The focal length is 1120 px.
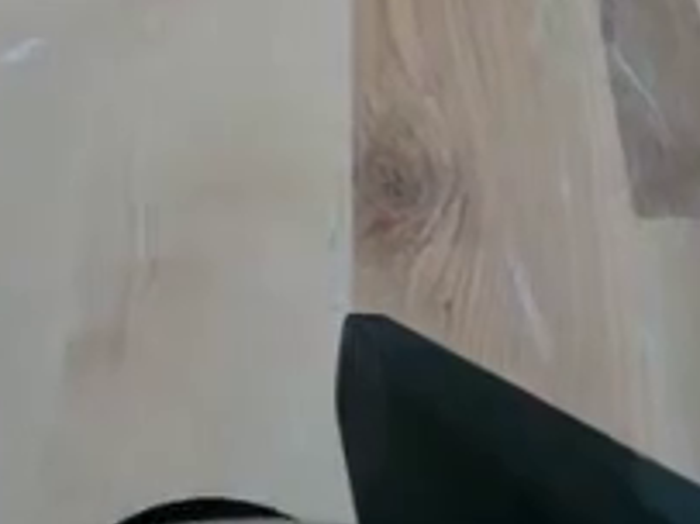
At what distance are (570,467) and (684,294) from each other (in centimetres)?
11.2

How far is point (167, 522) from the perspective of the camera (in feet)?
0.524

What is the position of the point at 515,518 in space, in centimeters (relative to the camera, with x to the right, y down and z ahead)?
(1.0, 1.6, 7.9)

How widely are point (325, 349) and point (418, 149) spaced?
0.134ft

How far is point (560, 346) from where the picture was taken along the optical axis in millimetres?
180

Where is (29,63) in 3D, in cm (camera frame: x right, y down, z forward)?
(-5.8, -3.6, 19.8)

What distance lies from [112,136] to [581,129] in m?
0.078

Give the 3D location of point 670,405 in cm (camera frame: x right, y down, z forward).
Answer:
(4.3, 2.0, 17.7)

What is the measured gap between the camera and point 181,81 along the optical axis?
0.653 feet

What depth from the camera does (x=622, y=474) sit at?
0.080m

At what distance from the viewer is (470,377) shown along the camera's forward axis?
9.6 centimetres

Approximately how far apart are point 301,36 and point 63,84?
4.4 cm

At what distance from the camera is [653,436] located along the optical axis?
0.175 meters

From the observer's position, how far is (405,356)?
99 millimetres

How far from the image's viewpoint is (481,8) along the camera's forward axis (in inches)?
8.37

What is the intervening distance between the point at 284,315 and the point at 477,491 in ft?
0.319

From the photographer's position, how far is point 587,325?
182mm
